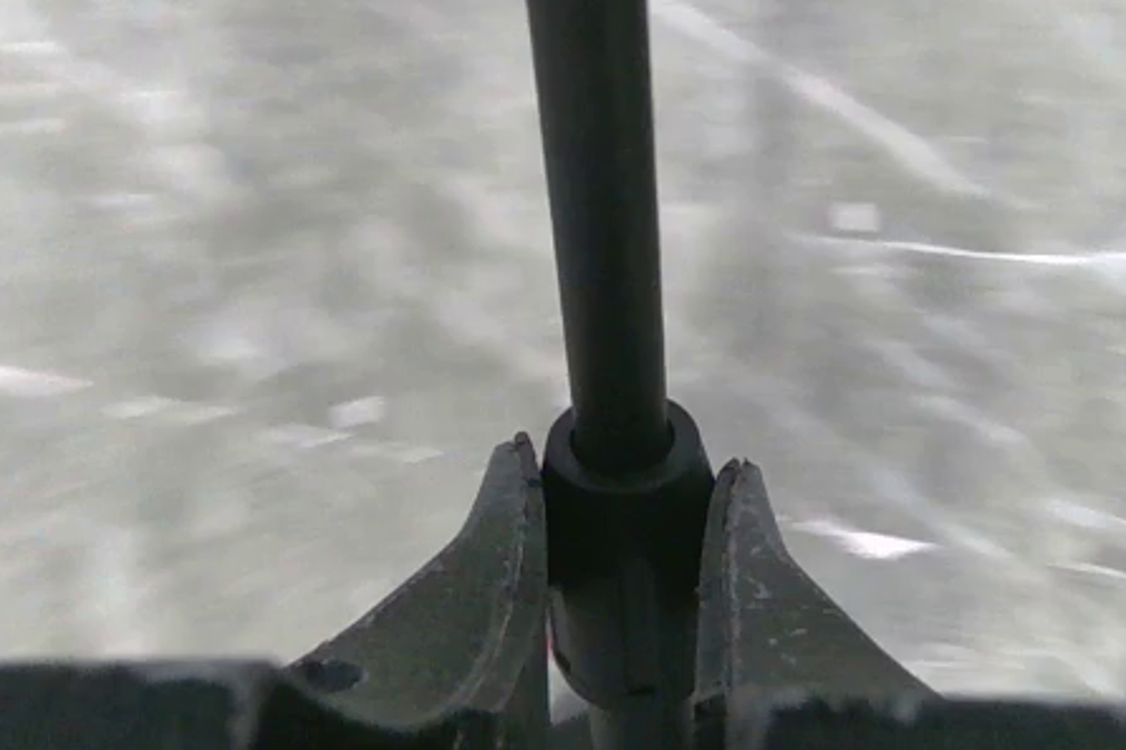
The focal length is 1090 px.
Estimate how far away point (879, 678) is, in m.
0.075
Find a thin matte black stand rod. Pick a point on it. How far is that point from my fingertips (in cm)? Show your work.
Where the fingertips would meet: at (654, 481), depth ≈ 14.9 cm
Thin matte black stand rod: at (586, 69), depth ≈ 10.2 cm
Ahead = object depth - fingertip depth = 10.2 - 14.9 = -4.7 cm
Right of the fingertips ≈ -0.4 cm
Down from the fingertips ≈ -4.4 cm
Distance = √(ahead² + right² + down²) = √((-4.7)² + (-0.4)² + (-4.4)²) = 6.5 cm
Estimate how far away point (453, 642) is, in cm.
8.4
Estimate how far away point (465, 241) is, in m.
0.294
